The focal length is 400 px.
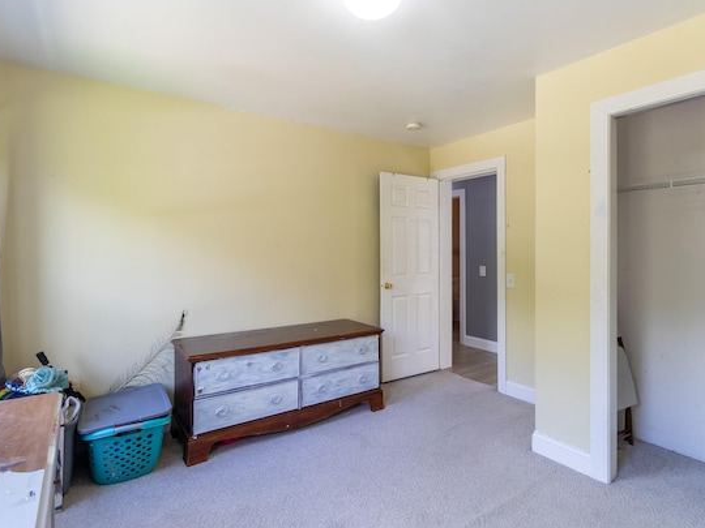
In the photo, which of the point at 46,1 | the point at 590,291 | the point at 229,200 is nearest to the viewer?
the point at 46,1

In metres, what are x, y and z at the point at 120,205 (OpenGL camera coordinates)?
(-1.53, 0.39, -2.64)

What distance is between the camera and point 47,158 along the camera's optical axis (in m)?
2.44

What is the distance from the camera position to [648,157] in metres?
2.62

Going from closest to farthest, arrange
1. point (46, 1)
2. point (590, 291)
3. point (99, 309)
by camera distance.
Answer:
1. point (46, 1)
2. point (590, 291)
3. point (99, 309)

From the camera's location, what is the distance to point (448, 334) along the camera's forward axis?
423cm

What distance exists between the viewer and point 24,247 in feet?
7.83

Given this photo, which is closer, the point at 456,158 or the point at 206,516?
the point at 206,516

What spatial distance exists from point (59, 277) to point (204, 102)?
1.53 metres

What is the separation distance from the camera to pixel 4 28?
199 cm

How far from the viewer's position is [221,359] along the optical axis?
8.19 feet

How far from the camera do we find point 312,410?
2.83 m

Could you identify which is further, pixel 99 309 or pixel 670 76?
pixel 99 309

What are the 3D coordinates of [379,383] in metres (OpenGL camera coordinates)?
(0.22, -0.97, -3.18)

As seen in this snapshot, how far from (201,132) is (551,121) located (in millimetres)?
2377

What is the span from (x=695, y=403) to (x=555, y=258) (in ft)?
4.16

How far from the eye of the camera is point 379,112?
10.3 feet

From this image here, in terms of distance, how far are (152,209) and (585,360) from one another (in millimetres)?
2910

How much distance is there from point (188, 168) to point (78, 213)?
2.44 ft

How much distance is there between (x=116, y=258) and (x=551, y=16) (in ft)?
9.31

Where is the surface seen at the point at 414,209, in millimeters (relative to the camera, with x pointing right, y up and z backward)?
(626, 549, -3957)

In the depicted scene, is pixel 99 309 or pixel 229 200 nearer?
pixel 99 309

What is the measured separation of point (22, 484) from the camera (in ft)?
2.93
